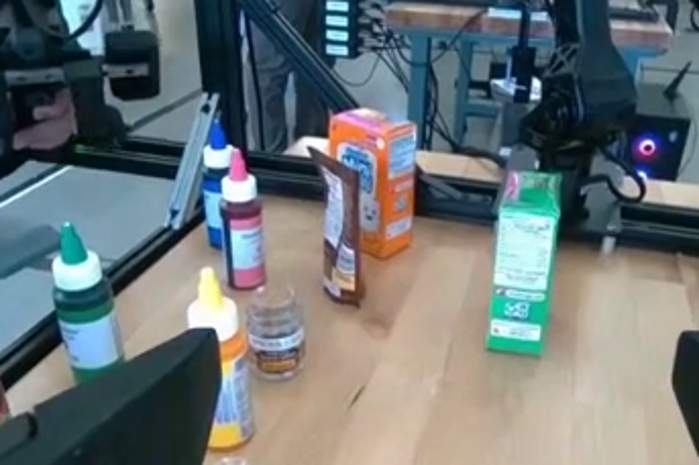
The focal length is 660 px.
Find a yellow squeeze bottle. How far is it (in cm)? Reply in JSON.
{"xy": [212, 313], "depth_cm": 36.7}
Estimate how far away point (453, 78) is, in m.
3.330
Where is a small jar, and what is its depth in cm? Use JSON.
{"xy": [276, 323], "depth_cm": 44.5}
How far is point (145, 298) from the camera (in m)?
0.552
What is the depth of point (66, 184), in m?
2.760
